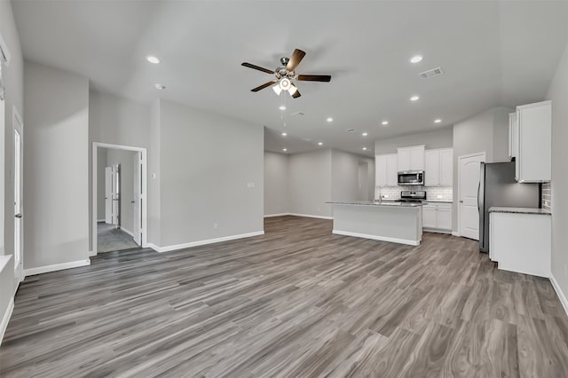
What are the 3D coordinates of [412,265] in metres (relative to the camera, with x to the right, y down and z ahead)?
(2.11, 1.26, 4.04)

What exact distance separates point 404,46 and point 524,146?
7.85 ft

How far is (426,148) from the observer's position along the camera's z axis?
7480 mm

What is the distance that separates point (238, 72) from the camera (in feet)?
12.2

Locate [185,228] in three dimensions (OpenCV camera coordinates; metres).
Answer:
(-2.11, 0.84, 5.23)

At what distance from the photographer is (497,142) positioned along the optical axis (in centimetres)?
541

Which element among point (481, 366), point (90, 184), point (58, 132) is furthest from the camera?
point (90, 184)

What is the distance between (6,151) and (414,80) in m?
5.28

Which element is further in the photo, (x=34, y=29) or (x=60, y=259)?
(x=60, y=259)

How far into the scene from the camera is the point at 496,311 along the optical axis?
8.38ft

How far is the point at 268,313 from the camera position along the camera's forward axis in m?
2.49

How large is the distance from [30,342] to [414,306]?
3556 mm

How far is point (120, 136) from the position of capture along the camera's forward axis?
4.98 metres

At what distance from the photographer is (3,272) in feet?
6.44

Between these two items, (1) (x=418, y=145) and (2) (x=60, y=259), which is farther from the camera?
(1) (x=418, y=145)

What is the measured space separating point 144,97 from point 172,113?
22.6 inches

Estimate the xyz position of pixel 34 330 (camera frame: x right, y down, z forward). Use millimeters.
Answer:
(-2232, 1265, 2193)

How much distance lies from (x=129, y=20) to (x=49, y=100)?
2.23 m

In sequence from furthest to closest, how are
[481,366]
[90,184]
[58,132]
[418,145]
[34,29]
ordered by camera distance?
[418,145] → [90,184] → [58,132] → [34,29] → [481,366]

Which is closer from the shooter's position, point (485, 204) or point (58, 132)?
point (58, 132)

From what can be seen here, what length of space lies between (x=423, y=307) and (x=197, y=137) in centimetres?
504

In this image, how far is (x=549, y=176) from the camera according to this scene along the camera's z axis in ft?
11.4

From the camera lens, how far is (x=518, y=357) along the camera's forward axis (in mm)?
1866
